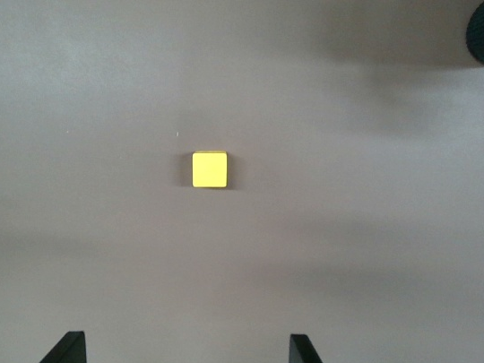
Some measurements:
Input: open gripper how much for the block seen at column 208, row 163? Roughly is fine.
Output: ~49 mm
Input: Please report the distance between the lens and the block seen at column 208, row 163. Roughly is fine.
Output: ~499 mm
